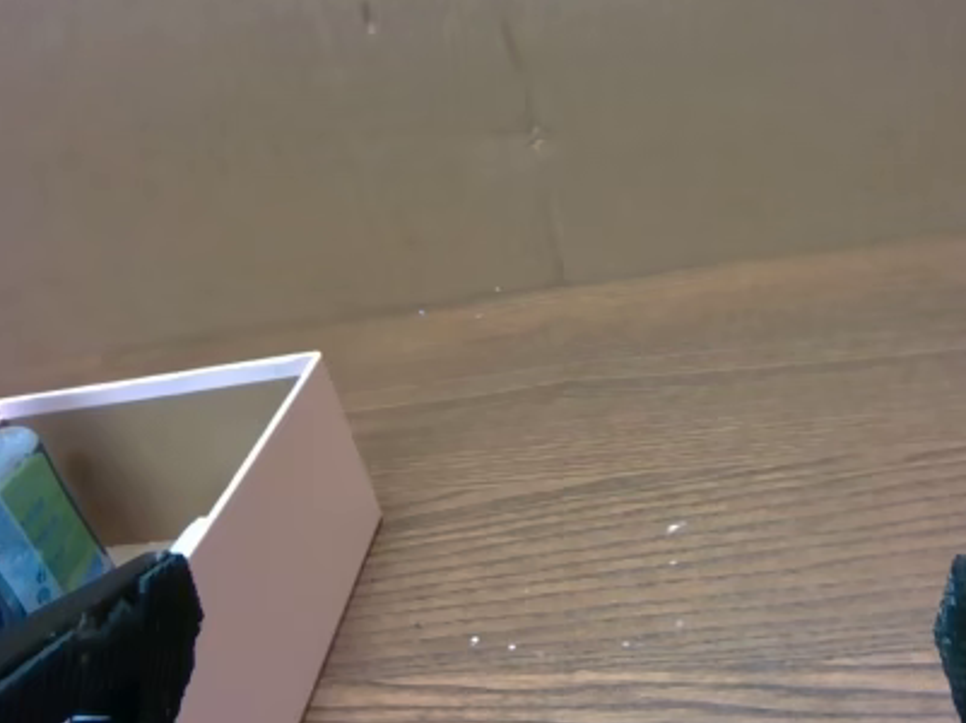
What's the left-right separation from the fingertips to the box at [208, 459]? Best guess: 18.4 centimetres left.
What forward distance along the gripper's axis separates the fingertips from the box at [208, 459]? Around 26.5 centimetres forward.
